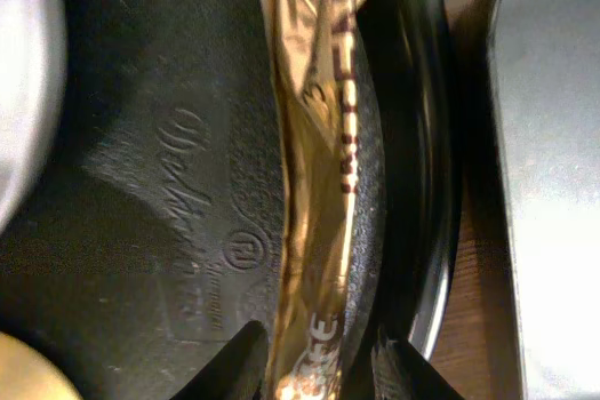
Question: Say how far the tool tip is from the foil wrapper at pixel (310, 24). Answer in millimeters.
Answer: 75 mm.

